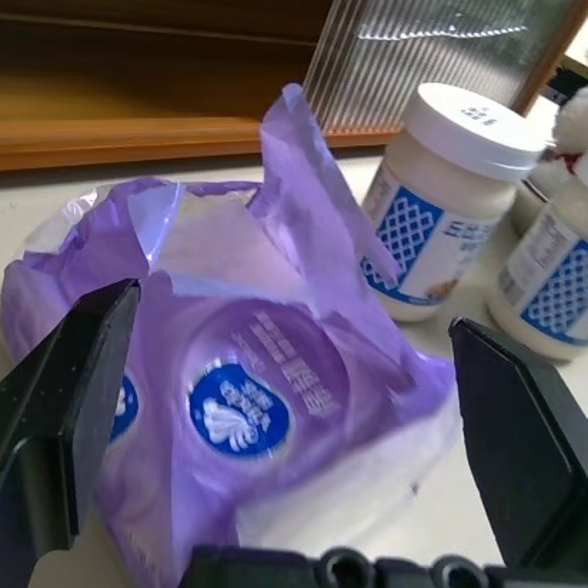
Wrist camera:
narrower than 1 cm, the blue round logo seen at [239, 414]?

no

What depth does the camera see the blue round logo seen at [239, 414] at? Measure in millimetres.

I'd say 144 mm.

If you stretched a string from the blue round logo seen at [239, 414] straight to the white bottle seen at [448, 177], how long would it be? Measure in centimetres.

About 13.0 cm apart.

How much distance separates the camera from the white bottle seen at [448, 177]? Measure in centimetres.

It's about 21.8 cm away.

